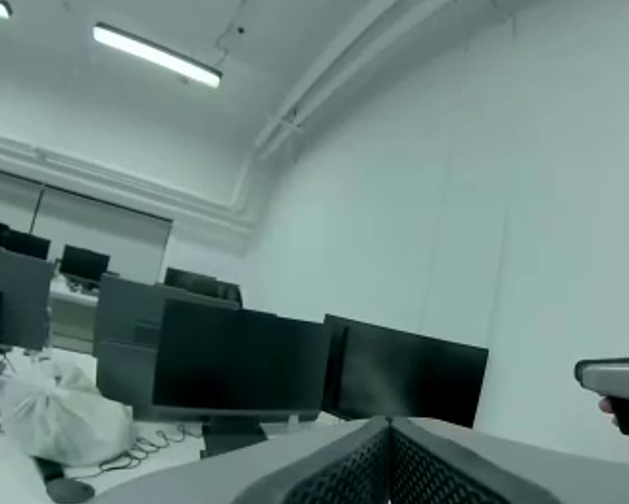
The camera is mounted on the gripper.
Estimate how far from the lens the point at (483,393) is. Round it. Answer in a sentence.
The image puts the point at (483,393) at a depth of 0.74 metres.
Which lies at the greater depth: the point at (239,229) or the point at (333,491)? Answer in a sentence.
When the point at (239,229) and the point at (333,491) are compared by camera distance, the farther is the point at (239,229).
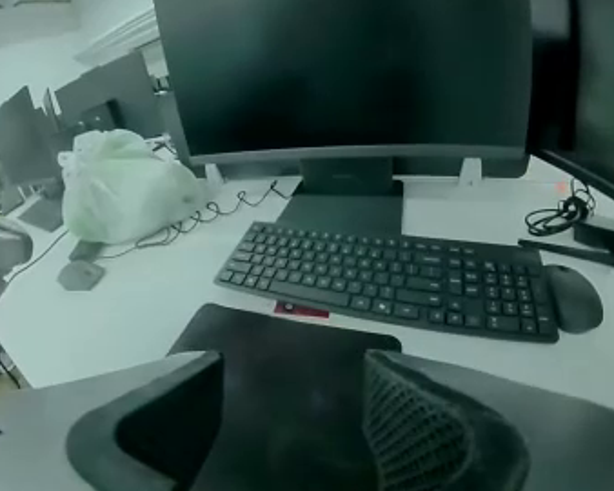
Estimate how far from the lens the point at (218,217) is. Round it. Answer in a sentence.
The image puts the point at (218,217) at a depth of 0.55 metres.
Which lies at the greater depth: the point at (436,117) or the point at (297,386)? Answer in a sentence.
When the point at (436,117) and the point at (297,386) are compared by camera distance, the farther is the point at (436,117).
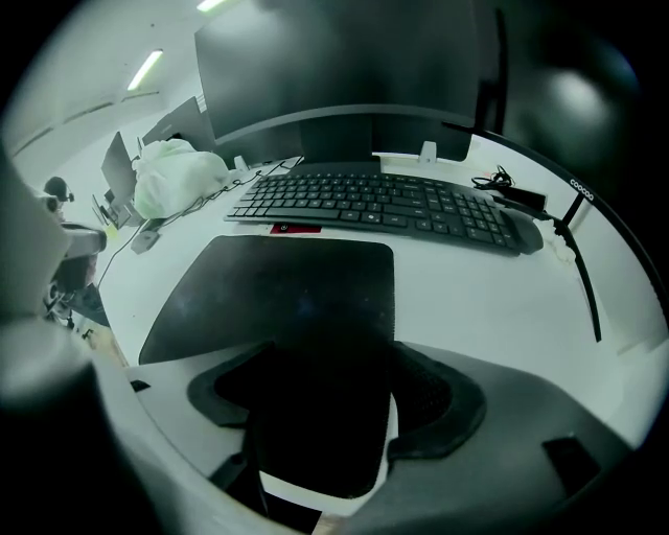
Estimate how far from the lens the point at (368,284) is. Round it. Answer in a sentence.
The image puts the point at (368,284) at a depth of 0.14 metres.
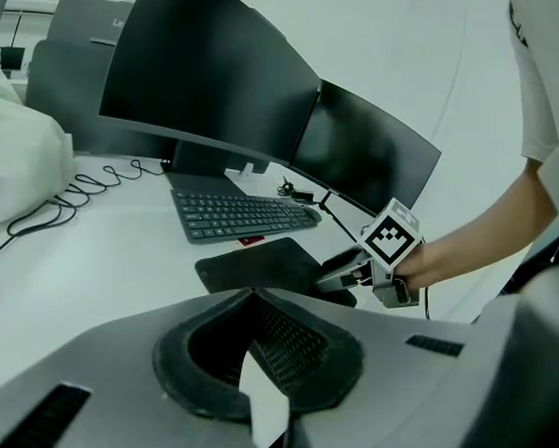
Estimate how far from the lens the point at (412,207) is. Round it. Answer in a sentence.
The image puts the point at (412,207) at a depth of 0.62 metres.
